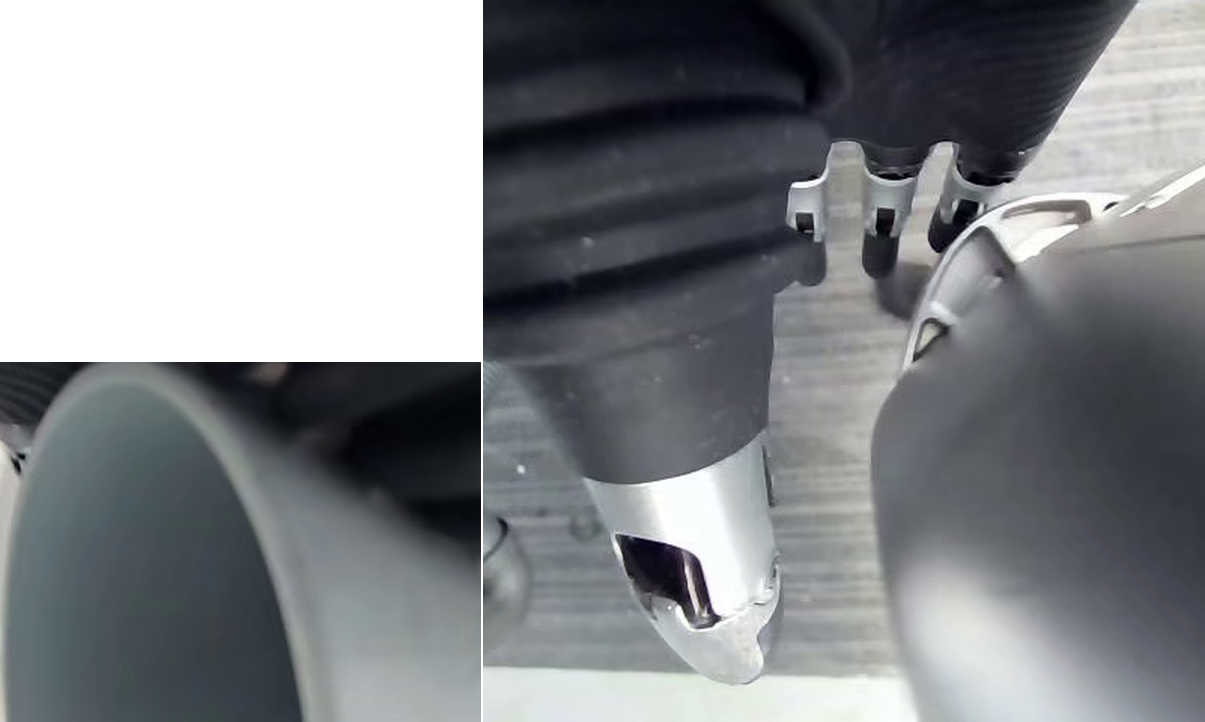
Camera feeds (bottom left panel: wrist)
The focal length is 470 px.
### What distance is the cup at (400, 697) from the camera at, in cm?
5.2 centimeters

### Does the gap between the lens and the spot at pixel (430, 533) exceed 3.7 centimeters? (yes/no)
yes

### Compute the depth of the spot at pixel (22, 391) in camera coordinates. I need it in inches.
3.3 inches

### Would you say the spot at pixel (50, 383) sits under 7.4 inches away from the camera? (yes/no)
yes

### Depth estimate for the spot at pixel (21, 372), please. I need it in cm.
8.1 centimeters

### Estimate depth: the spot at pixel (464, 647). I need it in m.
0.060 meters

